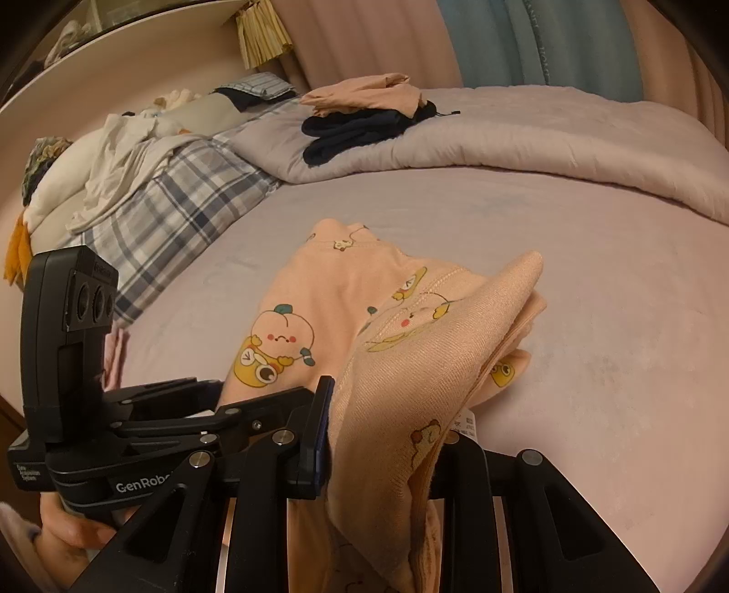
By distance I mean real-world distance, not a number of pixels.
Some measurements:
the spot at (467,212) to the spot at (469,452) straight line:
340 mm.
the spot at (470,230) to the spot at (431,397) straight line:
290 mm.
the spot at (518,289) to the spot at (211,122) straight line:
1128 mm.
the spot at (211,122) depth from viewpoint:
745 mm.
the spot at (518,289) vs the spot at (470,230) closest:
The spot at (518,289).
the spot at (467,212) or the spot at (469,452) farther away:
The spot at (467,212).
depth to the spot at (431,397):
77 mm.
